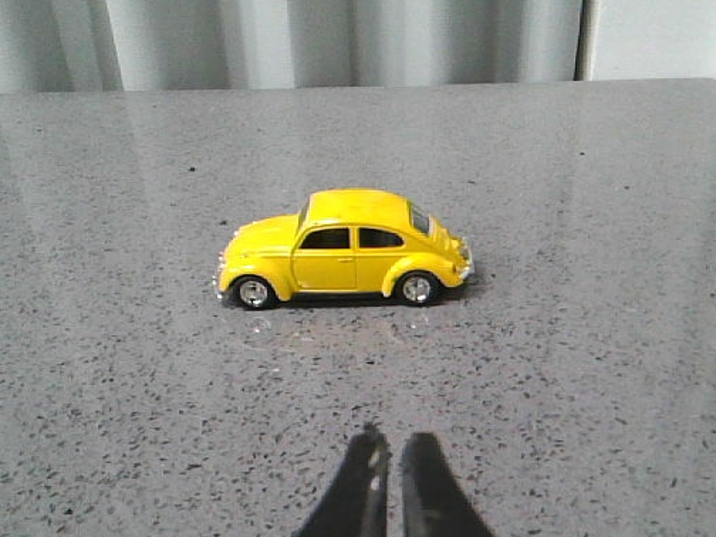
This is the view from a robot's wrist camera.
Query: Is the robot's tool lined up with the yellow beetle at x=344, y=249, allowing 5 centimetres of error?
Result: yes
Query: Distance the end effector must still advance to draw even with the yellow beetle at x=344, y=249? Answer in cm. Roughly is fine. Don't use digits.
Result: seventeen centimetres
